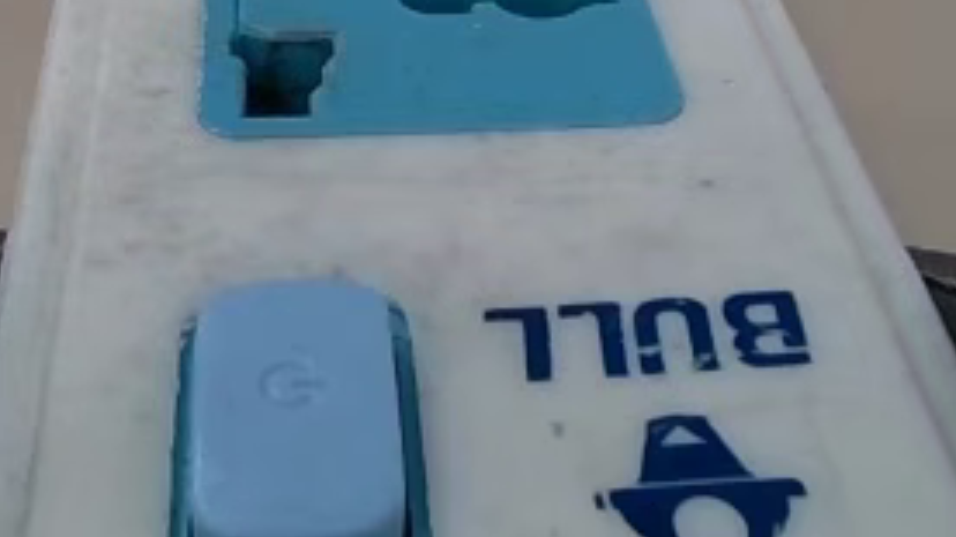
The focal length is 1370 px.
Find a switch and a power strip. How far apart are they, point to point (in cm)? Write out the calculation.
Switch: pixel (296, 452), depth: about 6.7 cm
Power strip: pixel (490, 469), depth: about 7.0 cm
Difference across the image: about 1.0 cm
Depth difference = 7.0 - 6.7 = 0.3 cm
Distance = sqrt(difference across the image^2 + depth difference^2) = sqrt(1.0^2 + 0.3^2) = 1.0 cm
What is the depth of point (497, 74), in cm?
9.4
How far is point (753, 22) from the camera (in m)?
0.100
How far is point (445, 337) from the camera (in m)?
0.076
